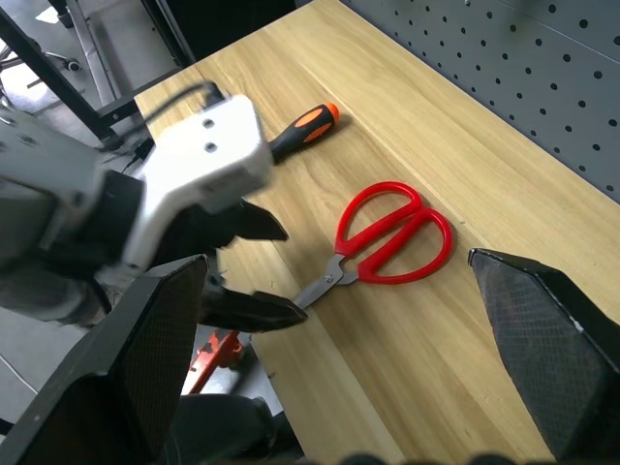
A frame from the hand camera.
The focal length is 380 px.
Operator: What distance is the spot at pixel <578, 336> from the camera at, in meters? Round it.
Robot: Roughly 0.06 m
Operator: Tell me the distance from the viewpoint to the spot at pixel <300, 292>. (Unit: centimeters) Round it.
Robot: Roughly 30 cm
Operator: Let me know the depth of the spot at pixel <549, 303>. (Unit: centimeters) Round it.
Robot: Roughly 7 cm
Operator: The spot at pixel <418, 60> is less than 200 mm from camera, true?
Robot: No
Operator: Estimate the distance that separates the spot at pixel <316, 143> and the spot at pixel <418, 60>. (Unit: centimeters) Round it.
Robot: Roughly 15 cm
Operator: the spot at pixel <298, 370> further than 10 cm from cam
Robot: Yes
